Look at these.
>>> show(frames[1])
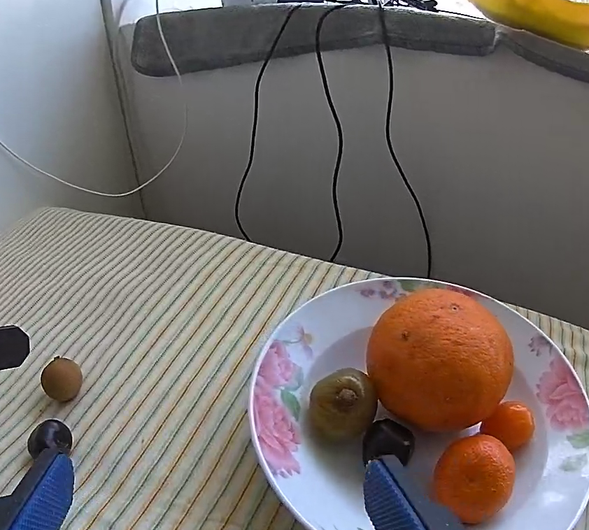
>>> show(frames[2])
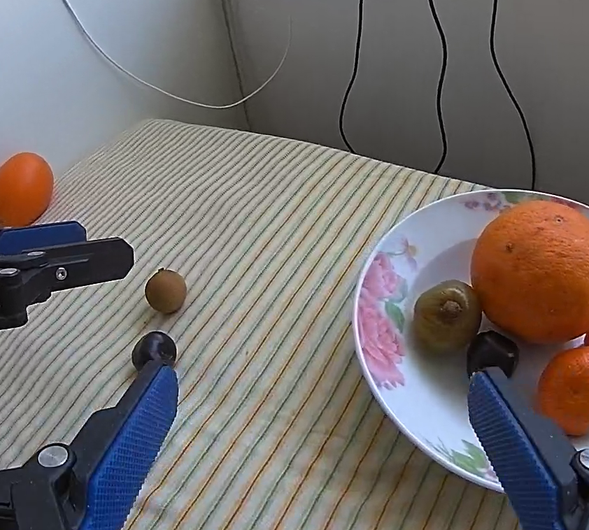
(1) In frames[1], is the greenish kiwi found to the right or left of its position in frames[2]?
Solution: left
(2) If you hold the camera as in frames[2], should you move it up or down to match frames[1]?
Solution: up
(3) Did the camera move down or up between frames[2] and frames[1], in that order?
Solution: up
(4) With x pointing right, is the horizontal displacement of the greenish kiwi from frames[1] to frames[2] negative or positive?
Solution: positive
